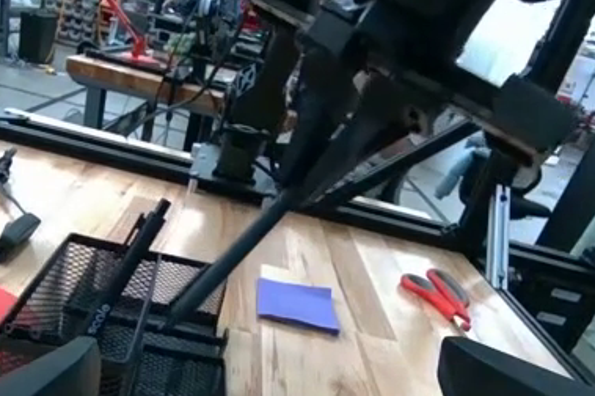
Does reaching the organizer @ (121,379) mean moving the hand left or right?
left
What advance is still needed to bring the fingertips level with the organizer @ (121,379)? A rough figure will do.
9 cm
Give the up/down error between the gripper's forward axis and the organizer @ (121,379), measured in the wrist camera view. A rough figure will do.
down: 6 cm
